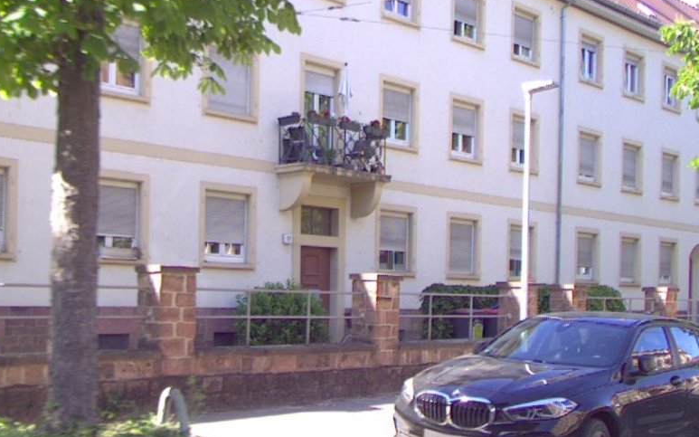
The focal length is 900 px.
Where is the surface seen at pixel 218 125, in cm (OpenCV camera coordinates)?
(-270, -183, 1838)

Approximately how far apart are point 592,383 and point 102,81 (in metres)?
4.65

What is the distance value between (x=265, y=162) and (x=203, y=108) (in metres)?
1.87

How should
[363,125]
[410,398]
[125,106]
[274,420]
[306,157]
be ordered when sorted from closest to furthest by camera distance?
1. [410,398]
2. [274,420]
3. [125,106]
4. [306,157]
5. [363,125]

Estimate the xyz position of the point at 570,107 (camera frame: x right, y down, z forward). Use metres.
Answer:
(6.52, -3.14, 28.12)

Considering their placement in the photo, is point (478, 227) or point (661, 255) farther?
point (661, 255)

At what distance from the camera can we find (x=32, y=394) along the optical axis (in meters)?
8.80

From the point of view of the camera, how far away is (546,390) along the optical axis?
7308 millimetres

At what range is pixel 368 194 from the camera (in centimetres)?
2079

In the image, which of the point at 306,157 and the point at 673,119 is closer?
the point at 306,157

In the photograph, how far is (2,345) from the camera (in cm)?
1471

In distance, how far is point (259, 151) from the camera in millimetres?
19140

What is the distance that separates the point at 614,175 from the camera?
1186 inches

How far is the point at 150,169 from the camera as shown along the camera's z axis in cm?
1711

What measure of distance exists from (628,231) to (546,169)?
5060mm

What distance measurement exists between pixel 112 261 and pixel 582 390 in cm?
1098

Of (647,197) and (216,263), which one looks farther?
(647,197)

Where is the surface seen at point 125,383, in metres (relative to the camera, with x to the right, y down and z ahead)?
(-2.47, 1.74, 9.60)

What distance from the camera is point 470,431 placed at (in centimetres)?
734

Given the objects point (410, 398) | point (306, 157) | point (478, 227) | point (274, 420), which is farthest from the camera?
point (478, 227)

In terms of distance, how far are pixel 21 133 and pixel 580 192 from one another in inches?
721

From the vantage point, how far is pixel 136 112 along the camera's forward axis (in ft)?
55.6

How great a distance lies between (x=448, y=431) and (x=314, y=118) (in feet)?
40.3
